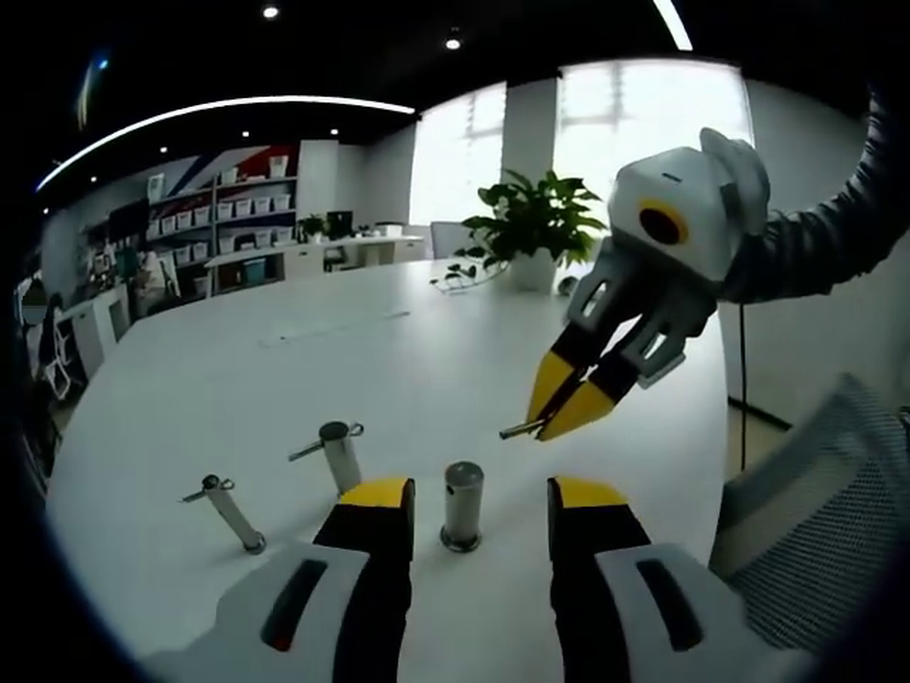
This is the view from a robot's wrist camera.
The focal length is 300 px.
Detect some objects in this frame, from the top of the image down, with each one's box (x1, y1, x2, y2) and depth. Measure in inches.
1. white storage bin: [269, 155, 289, 178], 138.5 in
2. green potted plant: [445, 171, 606, 292], 30.0 in
3. white storage bin: [235, 198, 252, 218], 128.4 in
4. green potted plant: [300, 213, 326, 243], 108.5 in

